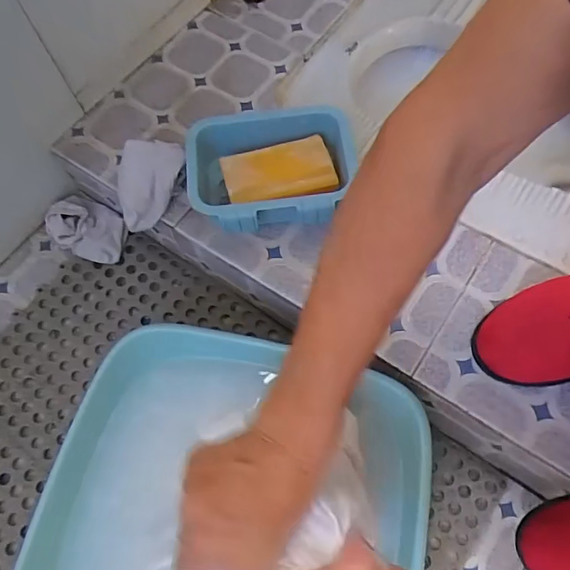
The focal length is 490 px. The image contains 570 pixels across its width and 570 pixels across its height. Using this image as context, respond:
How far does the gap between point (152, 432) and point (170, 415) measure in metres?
0.02

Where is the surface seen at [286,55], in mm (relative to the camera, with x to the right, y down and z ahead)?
(1, -302, 644)

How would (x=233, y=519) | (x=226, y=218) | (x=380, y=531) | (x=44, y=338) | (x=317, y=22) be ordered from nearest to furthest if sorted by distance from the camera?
(x=233, y=519)
(x=380, y=531)
(x=226, y=218)
(x=44, y=338)
(x=317, y=22)

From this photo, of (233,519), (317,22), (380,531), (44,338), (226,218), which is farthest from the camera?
(317,22)

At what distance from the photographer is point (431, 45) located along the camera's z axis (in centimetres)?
68.3

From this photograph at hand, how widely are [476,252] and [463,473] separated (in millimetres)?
235

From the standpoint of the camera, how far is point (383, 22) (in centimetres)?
67.6

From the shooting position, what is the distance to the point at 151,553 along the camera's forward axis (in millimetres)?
440

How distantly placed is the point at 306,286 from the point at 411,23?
42.7 cm

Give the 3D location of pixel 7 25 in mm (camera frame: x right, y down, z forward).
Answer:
(-282, -264, 500)

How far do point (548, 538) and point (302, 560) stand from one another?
23.4 cm

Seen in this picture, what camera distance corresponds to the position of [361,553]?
310mm

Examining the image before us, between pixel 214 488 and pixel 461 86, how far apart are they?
0.897 ft

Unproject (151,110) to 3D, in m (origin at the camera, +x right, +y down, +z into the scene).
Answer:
(-0.165, -0.215, 0.607)

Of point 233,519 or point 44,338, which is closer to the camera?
point 233,519

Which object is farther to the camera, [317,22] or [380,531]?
[317,22]

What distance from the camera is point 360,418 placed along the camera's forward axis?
453mm

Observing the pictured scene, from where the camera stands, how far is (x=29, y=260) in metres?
0.63

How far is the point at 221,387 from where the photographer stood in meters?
0.49

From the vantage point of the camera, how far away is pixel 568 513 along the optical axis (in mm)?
412

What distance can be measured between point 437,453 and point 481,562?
11.0 cm

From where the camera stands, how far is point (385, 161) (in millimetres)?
288

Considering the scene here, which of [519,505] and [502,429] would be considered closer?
[502,429]
